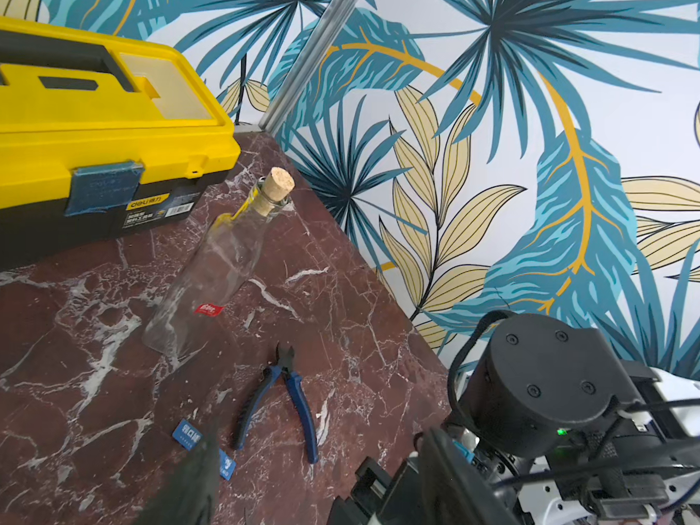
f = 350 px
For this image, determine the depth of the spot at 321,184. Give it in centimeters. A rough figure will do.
86 cm
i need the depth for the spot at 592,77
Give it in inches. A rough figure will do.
22 in
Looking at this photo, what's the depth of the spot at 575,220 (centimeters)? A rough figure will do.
64 cm
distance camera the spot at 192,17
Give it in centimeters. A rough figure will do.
50 cm
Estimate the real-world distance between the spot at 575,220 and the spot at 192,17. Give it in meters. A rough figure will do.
0.71 m
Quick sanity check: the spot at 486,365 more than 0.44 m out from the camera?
No
